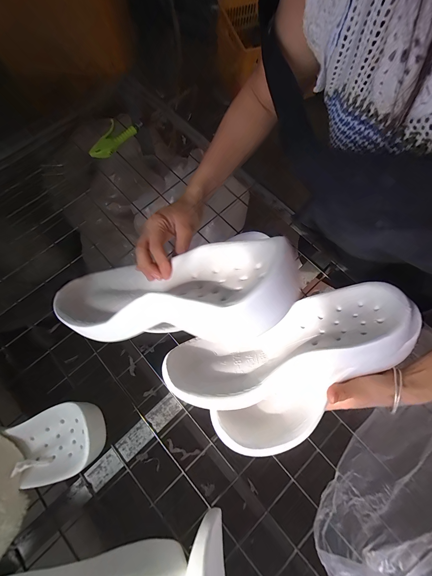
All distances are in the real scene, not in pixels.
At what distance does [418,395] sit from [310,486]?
25.0 cm

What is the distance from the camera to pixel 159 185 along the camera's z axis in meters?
0.750

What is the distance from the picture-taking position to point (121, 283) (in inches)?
13.74

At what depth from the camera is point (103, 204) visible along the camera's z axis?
75.8 centimetres

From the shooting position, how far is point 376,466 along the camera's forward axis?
0.403 metres

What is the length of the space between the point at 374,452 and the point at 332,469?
0.263 feet

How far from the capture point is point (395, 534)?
36.5 centimetres

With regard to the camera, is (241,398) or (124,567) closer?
(241,398)

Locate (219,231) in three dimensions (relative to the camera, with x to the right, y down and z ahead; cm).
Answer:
(0.8, -13.4, 56.3)

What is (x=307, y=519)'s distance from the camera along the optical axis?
0.386 metres

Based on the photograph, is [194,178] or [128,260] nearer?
[194,178]

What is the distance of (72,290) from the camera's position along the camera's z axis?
32.9 centimetres

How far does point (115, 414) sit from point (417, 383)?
19.46 inches

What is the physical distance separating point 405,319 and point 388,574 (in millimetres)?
408

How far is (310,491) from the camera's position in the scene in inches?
15.67

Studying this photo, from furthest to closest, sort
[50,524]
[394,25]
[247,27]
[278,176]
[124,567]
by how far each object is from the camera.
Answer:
[247,27] → [278,176] → [50,524] → [124,567] → [394,25]

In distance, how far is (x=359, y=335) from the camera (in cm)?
28.6

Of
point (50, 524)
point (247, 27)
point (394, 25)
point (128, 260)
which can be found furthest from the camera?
point (247, 27)

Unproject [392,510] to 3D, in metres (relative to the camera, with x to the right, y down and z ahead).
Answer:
(0.286, 0.361, 0.387)

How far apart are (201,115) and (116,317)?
1.765 m

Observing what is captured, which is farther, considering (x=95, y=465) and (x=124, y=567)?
(x=95, y=465)

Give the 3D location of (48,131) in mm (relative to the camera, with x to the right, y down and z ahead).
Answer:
(-450, -422, 643)

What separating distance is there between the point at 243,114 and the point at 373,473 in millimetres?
608
